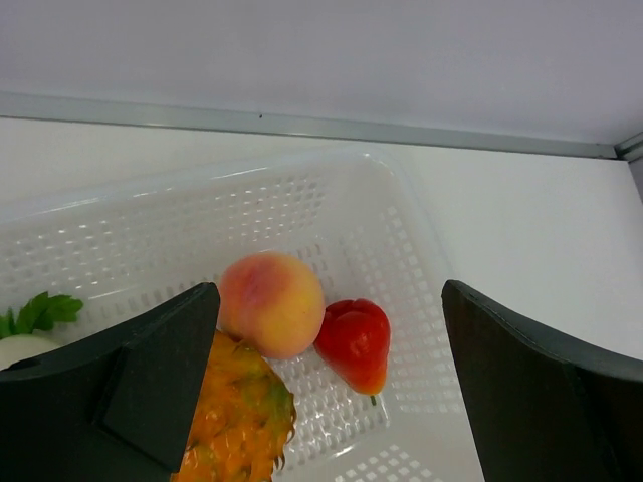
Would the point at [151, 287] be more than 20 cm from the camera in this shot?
Yes
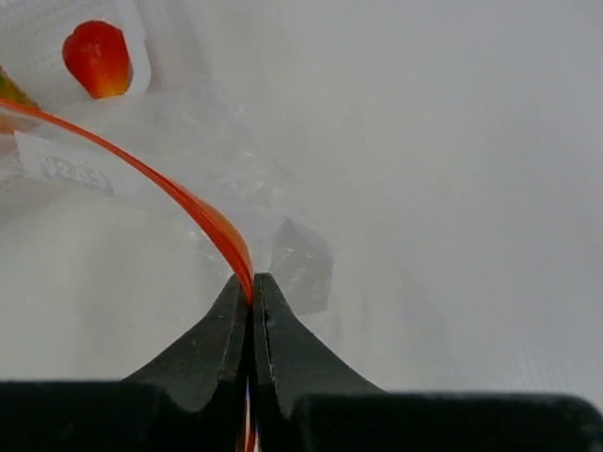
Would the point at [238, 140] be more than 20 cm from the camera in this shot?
Yes
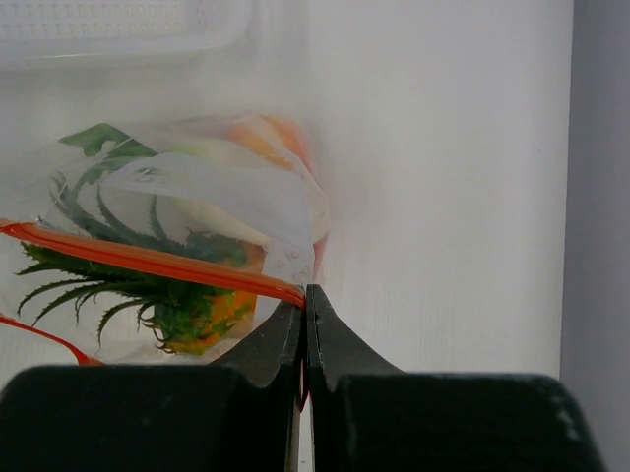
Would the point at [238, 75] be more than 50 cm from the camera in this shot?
No
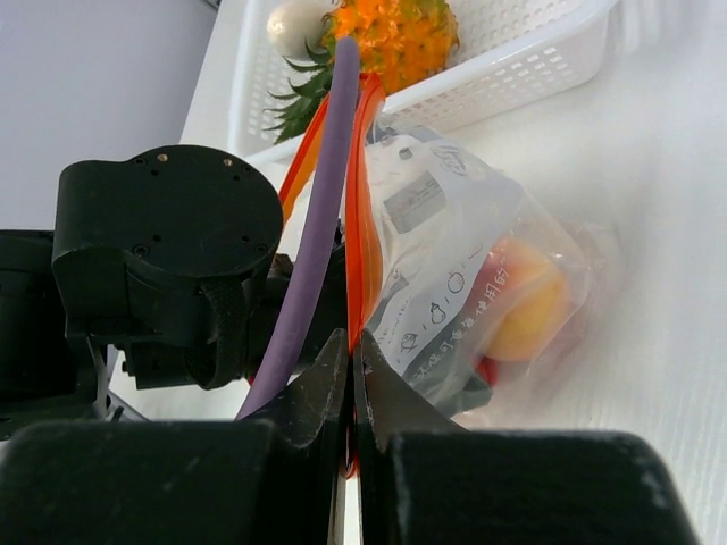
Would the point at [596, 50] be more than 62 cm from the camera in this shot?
No
